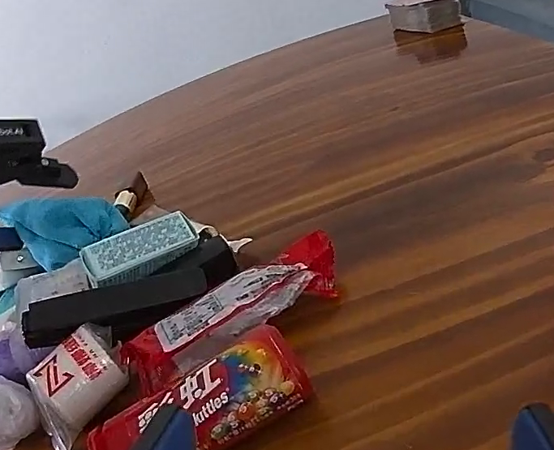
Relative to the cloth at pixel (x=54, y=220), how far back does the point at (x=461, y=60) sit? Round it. approx. 16 cm
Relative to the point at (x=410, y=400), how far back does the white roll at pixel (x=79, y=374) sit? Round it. approx. 4 cm
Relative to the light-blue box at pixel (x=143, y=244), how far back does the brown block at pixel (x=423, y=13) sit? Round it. approx. 32 cm
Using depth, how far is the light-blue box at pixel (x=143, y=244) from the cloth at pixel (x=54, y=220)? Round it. approx. 9 cm
